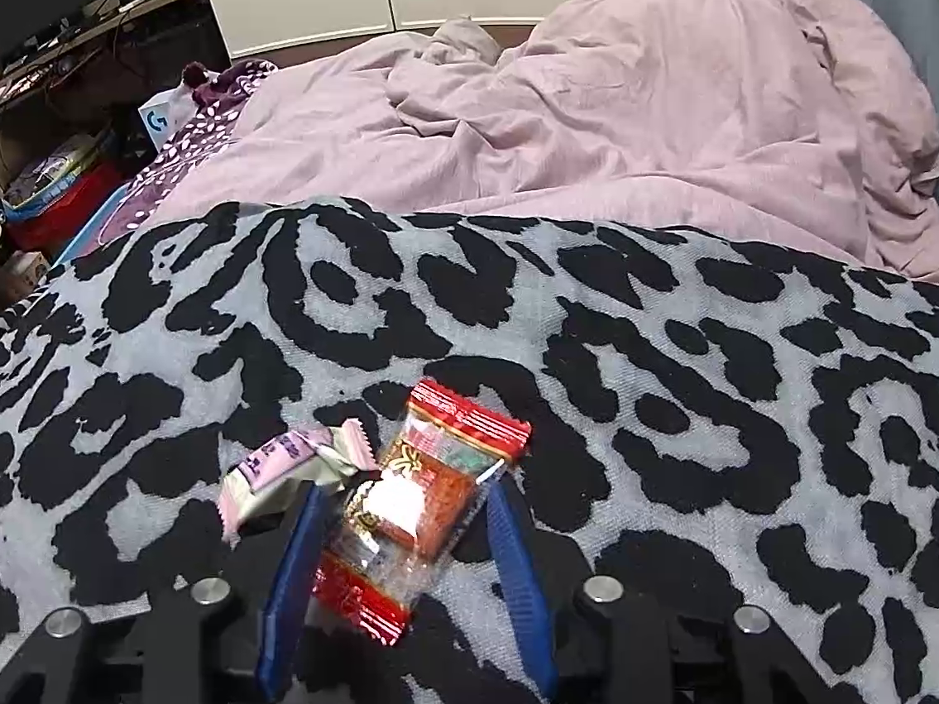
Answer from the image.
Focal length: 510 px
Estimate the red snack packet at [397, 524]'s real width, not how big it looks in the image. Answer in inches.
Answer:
1.0 in
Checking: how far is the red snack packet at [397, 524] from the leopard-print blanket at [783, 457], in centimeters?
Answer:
11.4 cm
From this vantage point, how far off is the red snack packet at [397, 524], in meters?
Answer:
0.124 m
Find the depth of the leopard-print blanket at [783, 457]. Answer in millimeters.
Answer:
118 mm
